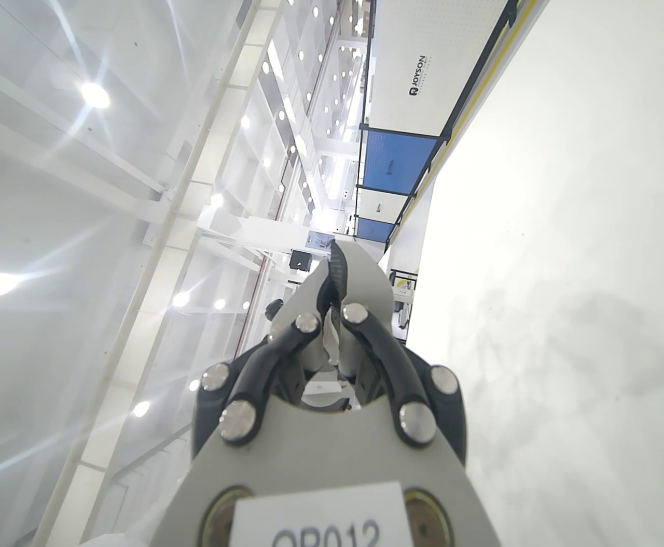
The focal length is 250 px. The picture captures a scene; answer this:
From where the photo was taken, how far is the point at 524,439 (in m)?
0.19

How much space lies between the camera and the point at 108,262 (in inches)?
198.71

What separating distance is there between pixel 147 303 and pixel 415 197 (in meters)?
6.37

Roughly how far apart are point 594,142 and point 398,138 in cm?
313.8

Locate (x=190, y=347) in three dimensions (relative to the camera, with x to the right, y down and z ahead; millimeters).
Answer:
(-4181, 2486, 6622)

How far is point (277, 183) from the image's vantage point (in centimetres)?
831.7

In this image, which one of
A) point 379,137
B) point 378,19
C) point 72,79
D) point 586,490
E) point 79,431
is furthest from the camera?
point 79,431

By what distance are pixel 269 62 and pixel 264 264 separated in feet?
20.29

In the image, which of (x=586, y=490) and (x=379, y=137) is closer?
(x=586, y=490)

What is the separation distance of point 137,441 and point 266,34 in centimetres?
1142.7

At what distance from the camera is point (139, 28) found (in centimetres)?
482.2

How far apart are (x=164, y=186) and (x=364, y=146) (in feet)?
18.07

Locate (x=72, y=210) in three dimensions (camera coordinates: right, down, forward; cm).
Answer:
(-503.0, -96.2, 436.8)

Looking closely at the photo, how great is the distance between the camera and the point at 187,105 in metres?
5.99

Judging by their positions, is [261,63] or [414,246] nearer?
[414,246]

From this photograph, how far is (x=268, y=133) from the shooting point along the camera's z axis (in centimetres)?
758.5

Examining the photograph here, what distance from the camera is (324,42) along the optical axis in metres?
8.25

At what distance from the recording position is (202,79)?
617.9 centimetres

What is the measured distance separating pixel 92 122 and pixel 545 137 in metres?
7.00

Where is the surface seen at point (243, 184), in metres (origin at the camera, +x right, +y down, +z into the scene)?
(-2.826, -2.371, 7.120)

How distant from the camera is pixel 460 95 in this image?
7.579ft

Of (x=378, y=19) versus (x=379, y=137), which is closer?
(x=378, y=19)

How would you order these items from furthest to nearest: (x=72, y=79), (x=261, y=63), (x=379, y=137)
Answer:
(x=261, y=63) → (x=72, y=79) → (x=379, y=137)
